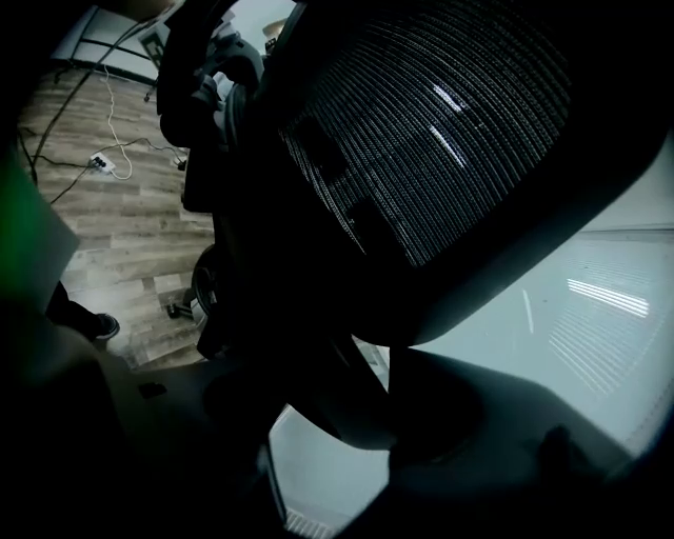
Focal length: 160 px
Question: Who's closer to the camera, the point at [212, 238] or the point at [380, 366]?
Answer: Looks like the point at [380, 366].

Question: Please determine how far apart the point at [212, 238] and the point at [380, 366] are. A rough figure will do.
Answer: Estimated: 137 centimetres.

